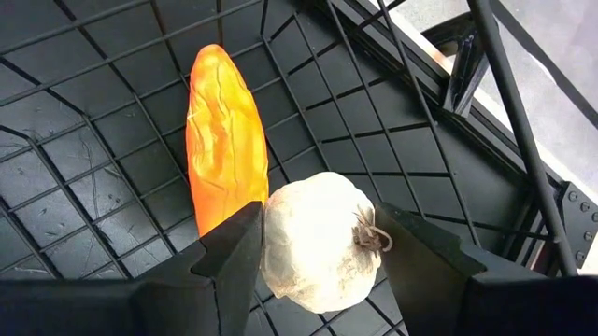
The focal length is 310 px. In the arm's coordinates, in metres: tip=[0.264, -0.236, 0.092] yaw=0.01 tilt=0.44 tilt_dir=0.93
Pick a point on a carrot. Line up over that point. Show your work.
Carrot: pixel (222, 133)
Spot straight below the gripper: (326, 218)
Gap right in the picture ≈ -0.034 m
Gap up in the picture ≈ 0.036 m
Picture right, in the arm's axes = (cos(yaw), sin(yaw)) = (cos(0.01), sin(0.01)) = (1.000, 0.010)
Picture up, in the arm's axes = (-sin(yaw), cos(yaw)) = (-0.010, 1.000)
Move = gap right * picture right + gap up * picture up = -0.034 * (1.000, 0.010) + 0.036 * (-0.010, 1.000) = (-0.034, 0.036) m
New position = tip + move = (0.264, -0.236) + (-0.034, 0.036) = (0.230, -0.200) m
Distance to move = sqrt((-0.034)^2 + 0.036^2) = 0.050 m
Lined up before the move (within 0.02 m)? 0.050 >= 0.02, so no
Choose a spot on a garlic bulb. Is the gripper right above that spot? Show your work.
Garlic bulb: pixel (320, 240)
Spot straight below the gripper: (326, 218)
Gap right in the picture ≈ -0.006 m
Gap up in the picture ≈ -0.004 m
Picture right, in the arm's axes = (cos(yaw), sin(yaw)) = (cos(0.01), sin(0.01)) = (1.000, 0.010)
Picture up, in the arm's axes = (-sin(yaw), cos(yaw)) = (-0.010, 1.000)
Move = gap right * picture right + gap up * picture up = -0.006 * (1.000, 0.010) + (-0.004) * (-0.010, 1.000) = (-0.006, -0.004) m
New position = tip + move = (0.264, -0.236) + (-0.006, -0.004) = (0.258, -0.240) m
Distance to move = sqrt((-0.006)^2 + (-0.004)^2) = 0.007 m
Lined up (within 0.02 m)? 0.007 < 0.02, so yes
